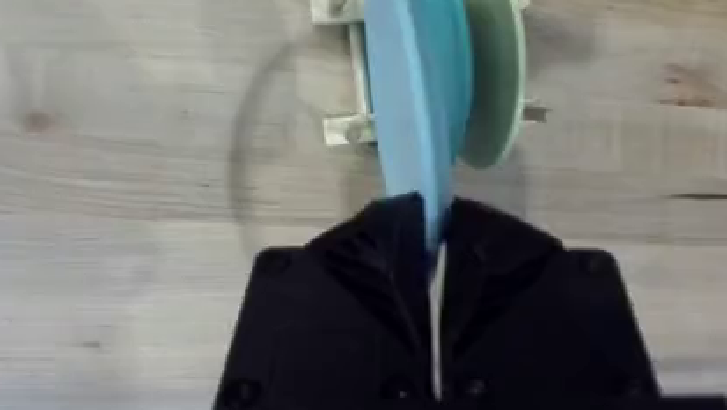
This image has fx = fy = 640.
the pale yellow plate camera depth (metres)	0.284
